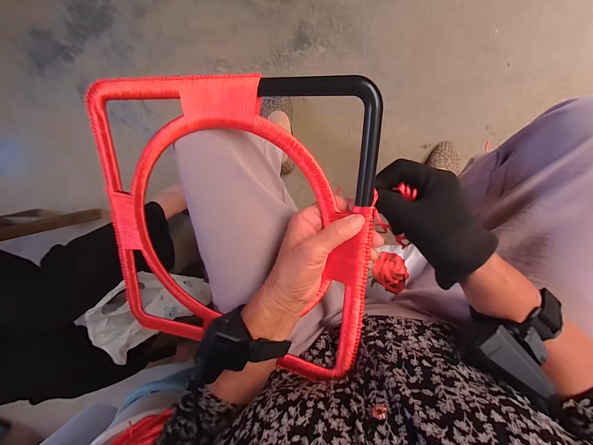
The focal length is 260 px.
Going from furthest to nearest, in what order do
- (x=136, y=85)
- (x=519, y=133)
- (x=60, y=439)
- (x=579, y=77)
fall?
1. (x=60, y=439)
2. (x=579, y=77)
3. (x=519, y=133)
4. (x=136, y=85)

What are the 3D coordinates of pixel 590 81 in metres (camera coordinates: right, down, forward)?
(0.781, -0.375, 0.687)

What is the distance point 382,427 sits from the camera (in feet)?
0.65

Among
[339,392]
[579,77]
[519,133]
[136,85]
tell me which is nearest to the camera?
[339,392]

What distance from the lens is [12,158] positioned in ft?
3.95

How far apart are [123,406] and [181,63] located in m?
1.07

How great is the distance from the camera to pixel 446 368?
226mm

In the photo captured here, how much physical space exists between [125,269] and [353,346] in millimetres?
333

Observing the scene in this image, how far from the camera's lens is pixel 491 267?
237 mm

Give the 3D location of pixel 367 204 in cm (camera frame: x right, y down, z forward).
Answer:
(7.1, -1.8, 25.9)

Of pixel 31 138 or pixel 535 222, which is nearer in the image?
pixel 535 222

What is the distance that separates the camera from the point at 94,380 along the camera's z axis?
614mm

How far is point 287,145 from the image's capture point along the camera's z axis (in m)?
0.27

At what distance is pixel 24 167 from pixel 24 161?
2.8 centimetres

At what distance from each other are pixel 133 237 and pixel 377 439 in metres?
0.36

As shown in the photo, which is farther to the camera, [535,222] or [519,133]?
[519,133]

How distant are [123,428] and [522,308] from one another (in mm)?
846

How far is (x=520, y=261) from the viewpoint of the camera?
0.981ft

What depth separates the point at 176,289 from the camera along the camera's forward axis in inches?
14.39

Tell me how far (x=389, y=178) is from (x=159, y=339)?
0.75 m

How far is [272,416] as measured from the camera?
8.55 inches

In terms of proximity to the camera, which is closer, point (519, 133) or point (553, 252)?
point (553, 252)

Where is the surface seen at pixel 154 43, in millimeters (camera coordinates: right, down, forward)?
(-450, -567, 821)
